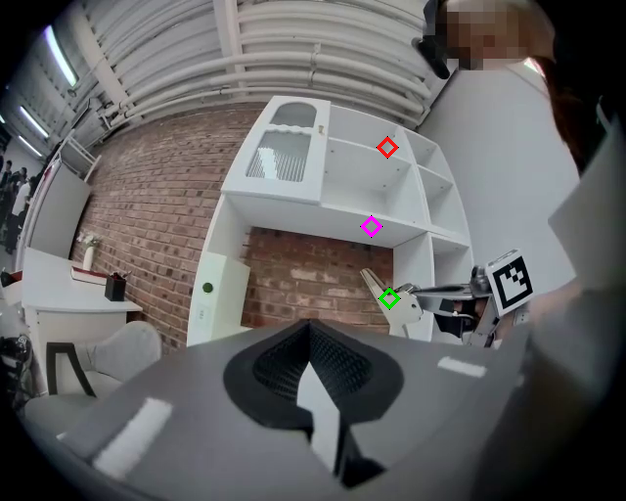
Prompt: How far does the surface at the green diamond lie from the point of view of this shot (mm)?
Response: 231 mm

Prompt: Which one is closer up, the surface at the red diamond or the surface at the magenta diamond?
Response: The surface at the magenta diamond

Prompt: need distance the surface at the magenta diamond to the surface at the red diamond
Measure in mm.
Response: 651 mm

